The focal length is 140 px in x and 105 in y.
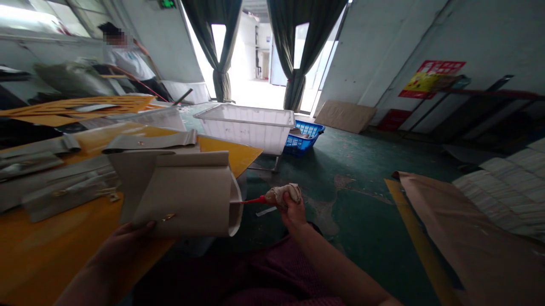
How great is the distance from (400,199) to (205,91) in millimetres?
5479

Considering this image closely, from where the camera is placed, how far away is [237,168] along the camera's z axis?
1.885ft

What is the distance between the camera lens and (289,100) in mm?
3378

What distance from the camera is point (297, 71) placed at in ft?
9.378

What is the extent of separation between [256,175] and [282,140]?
1.959 feet

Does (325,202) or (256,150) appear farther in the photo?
(325,202)

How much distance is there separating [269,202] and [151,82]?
4.019 meters

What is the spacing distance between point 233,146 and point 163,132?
0.447m

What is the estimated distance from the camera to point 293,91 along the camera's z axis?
3.180 metres

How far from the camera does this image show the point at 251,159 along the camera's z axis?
0.644 metres

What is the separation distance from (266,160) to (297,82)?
274.2cm

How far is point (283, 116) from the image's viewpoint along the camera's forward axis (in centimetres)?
134.6

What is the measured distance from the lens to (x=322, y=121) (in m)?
3.172

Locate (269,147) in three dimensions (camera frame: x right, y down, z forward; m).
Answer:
(-0.049, -0.072, 1.109)

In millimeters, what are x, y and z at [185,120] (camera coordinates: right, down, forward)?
(-1779, -888, 2687)

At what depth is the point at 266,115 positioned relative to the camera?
135.0 centimetres

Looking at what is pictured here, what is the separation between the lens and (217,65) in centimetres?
330.1

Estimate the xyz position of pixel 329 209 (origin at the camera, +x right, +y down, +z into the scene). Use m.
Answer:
(0.436, 0.591, 1.092)

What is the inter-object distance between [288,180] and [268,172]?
0.797 feet
